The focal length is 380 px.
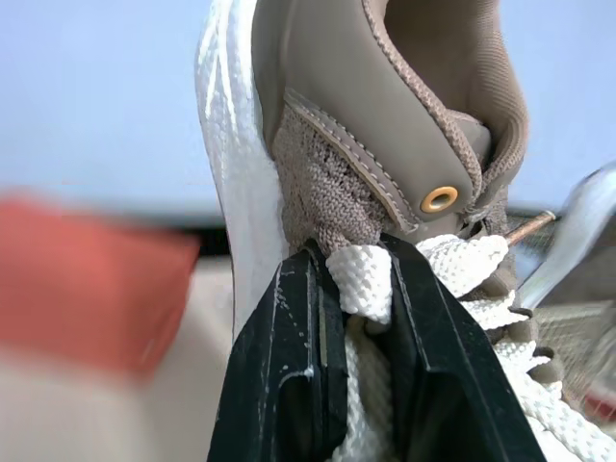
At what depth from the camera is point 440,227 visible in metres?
0.09

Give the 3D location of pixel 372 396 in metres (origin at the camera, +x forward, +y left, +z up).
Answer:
(0.066, -0.011, -0.029)

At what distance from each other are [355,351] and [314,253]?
21 mm

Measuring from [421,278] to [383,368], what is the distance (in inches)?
0.70

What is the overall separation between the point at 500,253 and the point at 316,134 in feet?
0.17

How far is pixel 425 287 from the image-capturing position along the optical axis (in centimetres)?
6.9

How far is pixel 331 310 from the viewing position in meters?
0.07

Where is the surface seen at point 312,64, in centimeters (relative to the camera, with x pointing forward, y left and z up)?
(7.7, 0.0, 3.4)

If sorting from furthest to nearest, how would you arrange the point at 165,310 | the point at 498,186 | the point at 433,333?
the point at 165,310, the point at 498,186, the point at 433,333

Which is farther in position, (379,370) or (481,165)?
(481,165)

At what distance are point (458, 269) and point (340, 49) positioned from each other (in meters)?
0.05

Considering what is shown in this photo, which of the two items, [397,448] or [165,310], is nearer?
[397,448]

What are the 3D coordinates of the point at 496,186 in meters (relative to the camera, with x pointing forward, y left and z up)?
(0.093, -0.046, 0.011)

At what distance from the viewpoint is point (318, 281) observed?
72 millimetres

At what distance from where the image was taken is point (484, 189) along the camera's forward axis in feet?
0.30

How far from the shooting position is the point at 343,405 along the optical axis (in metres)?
0.06

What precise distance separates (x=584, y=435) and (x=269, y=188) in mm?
92

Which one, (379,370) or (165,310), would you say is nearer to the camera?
(379,370)

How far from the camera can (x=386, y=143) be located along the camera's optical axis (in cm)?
7.4

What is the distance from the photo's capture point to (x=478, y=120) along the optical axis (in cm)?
10.2

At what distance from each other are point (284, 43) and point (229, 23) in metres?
0.05

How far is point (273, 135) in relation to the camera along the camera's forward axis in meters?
0.10

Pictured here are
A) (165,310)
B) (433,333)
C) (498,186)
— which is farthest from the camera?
(165,310)
